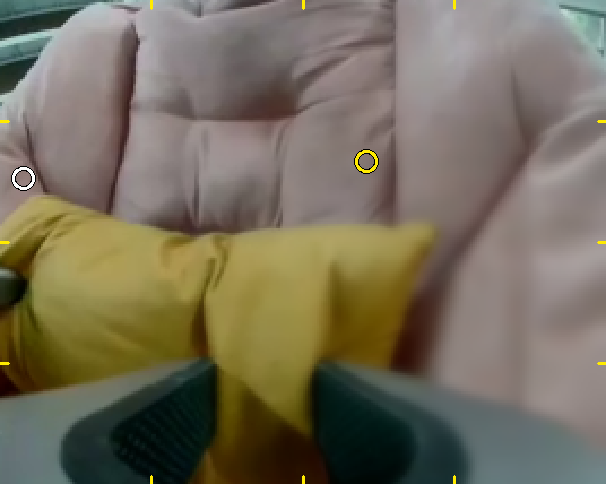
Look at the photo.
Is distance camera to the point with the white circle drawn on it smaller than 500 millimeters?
Yep.
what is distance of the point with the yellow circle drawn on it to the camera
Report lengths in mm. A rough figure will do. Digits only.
244
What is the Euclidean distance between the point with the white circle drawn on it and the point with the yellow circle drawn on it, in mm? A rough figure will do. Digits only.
379
